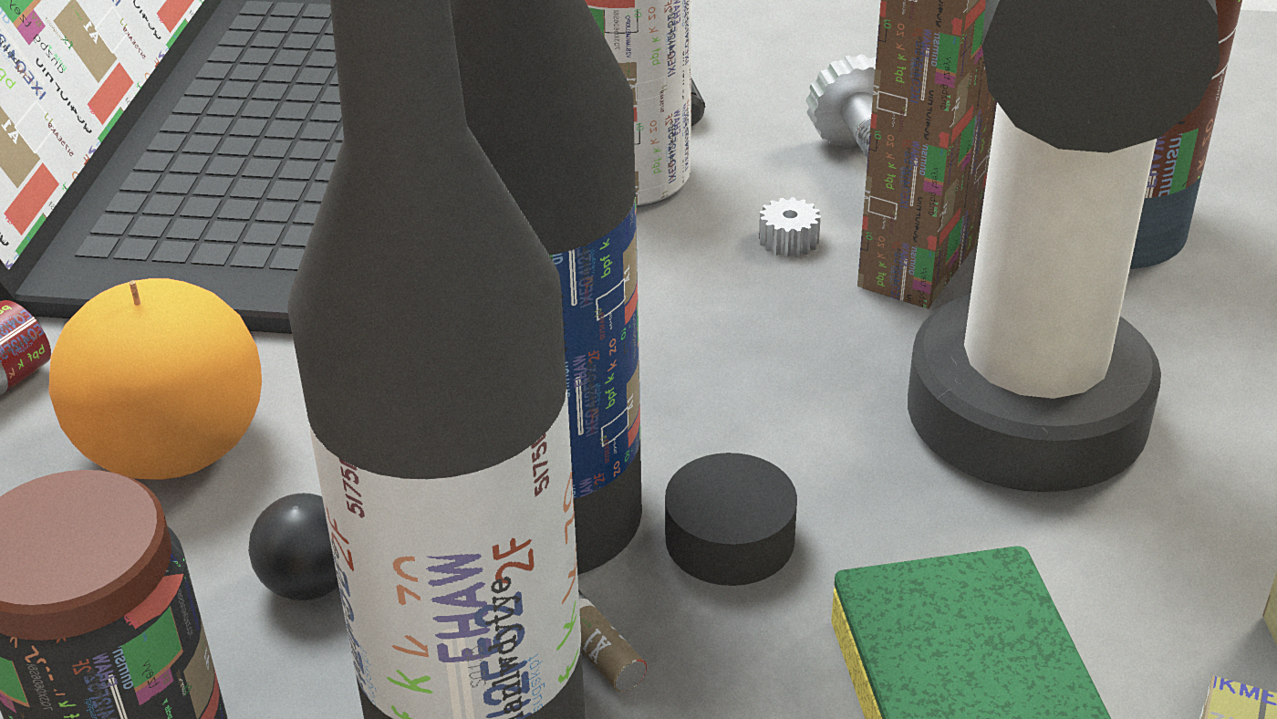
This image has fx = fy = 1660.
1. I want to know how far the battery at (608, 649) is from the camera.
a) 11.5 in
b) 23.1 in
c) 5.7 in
b
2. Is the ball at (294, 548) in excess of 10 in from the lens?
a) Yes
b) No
a
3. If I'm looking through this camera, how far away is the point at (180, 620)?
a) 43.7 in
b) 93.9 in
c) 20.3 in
c
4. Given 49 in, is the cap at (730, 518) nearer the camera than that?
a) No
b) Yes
b
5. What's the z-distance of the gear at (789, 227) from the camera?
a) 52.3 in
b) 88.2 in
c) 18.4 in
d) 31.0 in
d
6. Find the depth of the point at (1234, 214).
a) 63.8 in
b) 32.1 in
b
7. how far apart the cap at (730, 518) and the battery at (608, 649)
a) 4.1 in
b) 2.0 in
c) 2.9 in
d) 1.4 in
c
